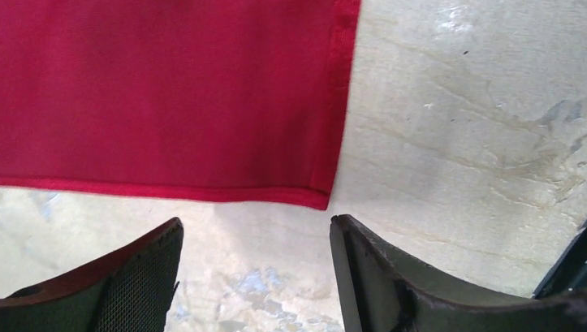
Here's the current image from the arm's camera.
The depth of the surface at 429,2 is 0.11 m.
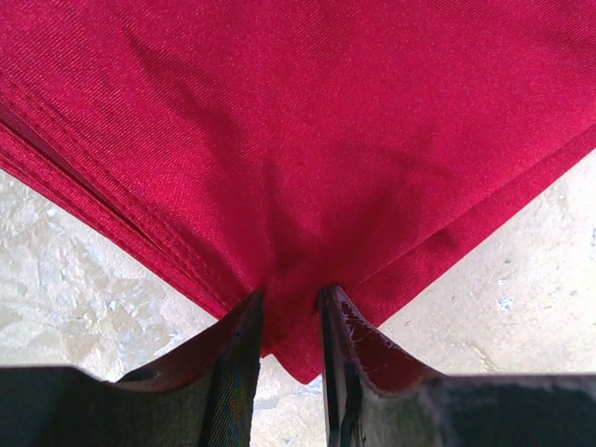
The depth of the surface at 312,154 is 0.13 m.
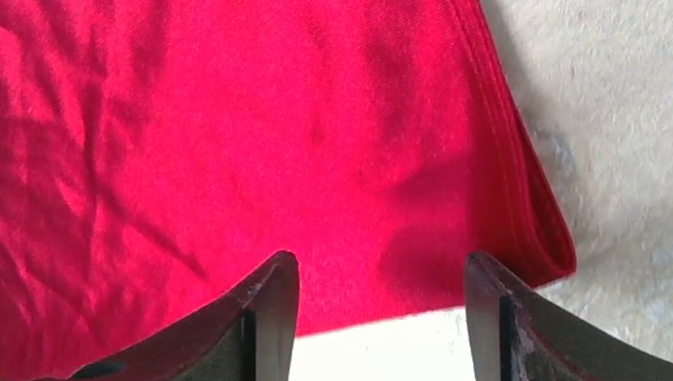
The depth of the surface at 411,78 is 0.15 m.
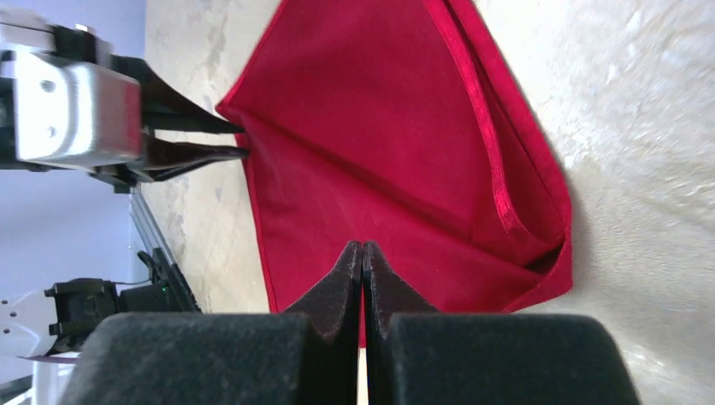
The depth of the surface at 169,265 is 0.57 m.
